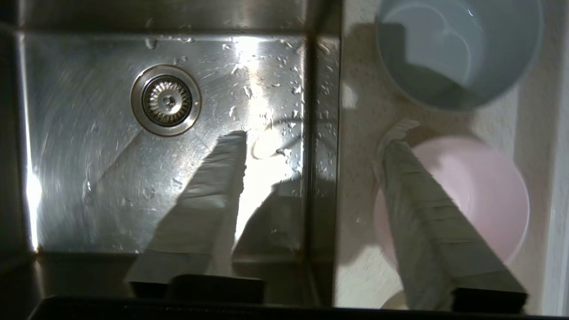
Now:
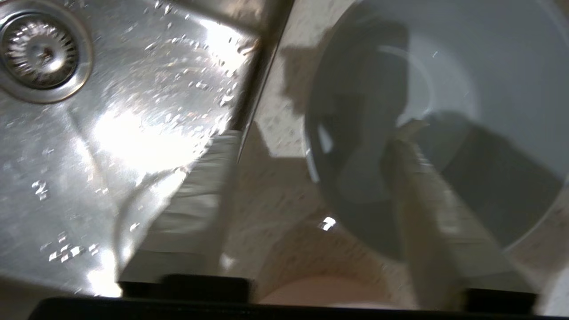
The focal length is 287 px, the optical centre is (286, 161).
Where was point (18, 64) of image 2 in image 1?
[156, 114]
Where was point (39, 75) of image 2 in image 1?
[170, 117]
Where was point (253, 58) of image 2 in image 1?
[307, 52]
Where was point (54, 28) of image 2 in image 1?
[170, 83]
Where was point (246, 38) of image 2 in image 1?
[296, 40]
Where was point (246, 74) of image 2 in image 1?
[306, 65]
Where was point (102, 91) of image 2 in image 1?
[212, 113]
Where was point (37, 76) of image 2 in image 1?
[169, 118]
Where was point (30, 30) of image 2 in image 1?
[157, 90]
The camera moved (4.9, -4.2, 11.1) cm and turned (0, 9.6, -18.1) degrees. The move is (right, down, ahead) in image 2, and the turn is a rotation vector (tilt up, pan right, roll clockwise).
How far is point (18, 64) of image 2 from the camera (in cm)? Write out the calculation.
In image 1: (156, 114)
Lens distortion: small
Corrected for the turn = (156, 114) rotated by (0, -9.6, 18.1) degrees = (118, 60)
Shift in x = 118 - 18 = 100 px
Pixels from centre = 118 - 286 = -168 px
Depth = (focal length * move right - pixels from centre * move ahead) / shift = (287 * 4.9 - (-168) * 11.1) / 100 = (1406.3 - (-1864.8)) / 100 = 3271.1 / 100 = 32.7 cm
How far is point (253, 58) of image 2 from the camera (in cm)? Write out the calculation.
In image 1: (307, 52)
Lens distortion: small
Corrected for the turn = (307, 52) rotated by (0, -9.6, 18.1) degrees = (292, 57)
Shift in x = 292 - 253 = 39 px
Pixels from centre = 292 - 286 = 6 px
Depth = (focal length * move right - pixels from centre * move ahead) / shift = (287 * 4.9 - 6 * 11.1) / 39 = (1406.3 - 66.6) / 39 = 1339.7 / 39 = 34.4 cm
